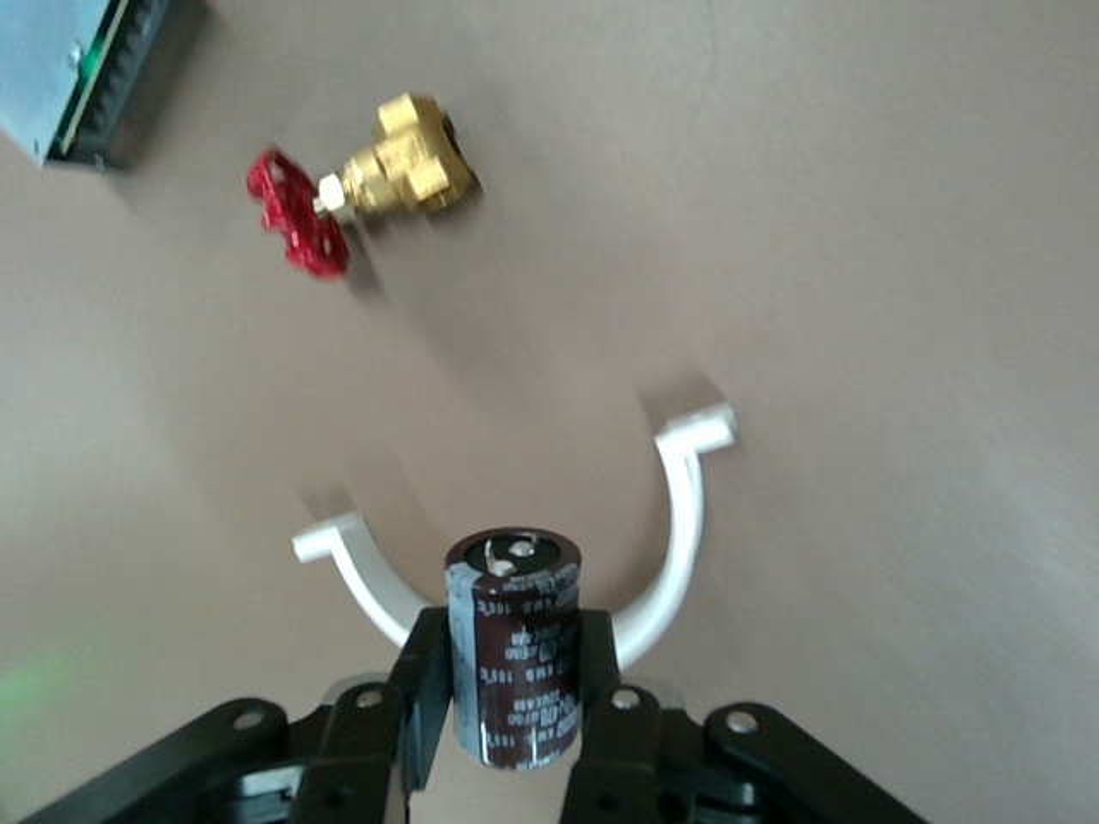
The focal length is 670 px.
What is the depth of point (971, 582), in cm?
24.2
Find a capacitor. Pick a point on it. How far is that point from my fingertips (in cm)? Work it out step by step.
Where the fingertips would meet: at (513, 670), depth ≈ 16.4 cm
Capacitor: at (516, 661), depth ≈ 13.8 cm
Ahead = object depth - fingertip depth = 13.8 - 16.4 = -2.6 cm
Right of the fingertips ≈ 0.2 cm
Down from the fingertips ≈ -1.2 cm
Total distance = √(ahead² + right² + down²) = √((-2.6)² + 0.2² + (-1.2)²) = 2.9 cm
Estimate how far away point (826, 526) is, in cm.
25.2
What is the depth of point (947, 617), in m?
0.248
